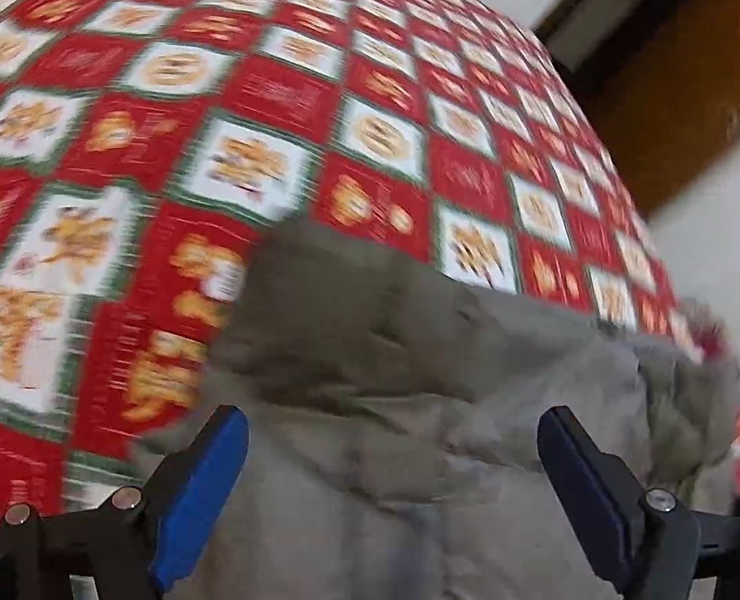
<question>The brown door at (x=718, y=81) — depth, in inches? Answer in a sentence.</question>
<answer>The distance between the lens and the brown door at (x=718, y=81) is 54.4 in.</answer>
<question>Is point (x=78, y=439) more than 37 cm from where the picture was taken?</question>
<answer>nope</answer>
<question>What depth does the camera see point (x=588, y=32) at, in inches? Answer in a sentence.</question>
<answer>Seen from the camera, point (x=588, y=32) lies at a depth of 108.6 in.</answer>
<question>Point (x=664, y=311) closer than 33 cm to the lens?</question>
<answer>nope</answer>
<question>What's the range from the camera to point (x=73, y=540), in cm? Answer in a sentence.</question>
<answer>The camera sees point (x=73, y=540) at a depth of 5.3 cm.</answer>
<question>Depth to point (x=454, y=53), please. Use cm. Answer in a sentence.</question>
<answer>Relative to the camera, point (x=454, y=53) sits at a depth of 57.9 cm.</answer>
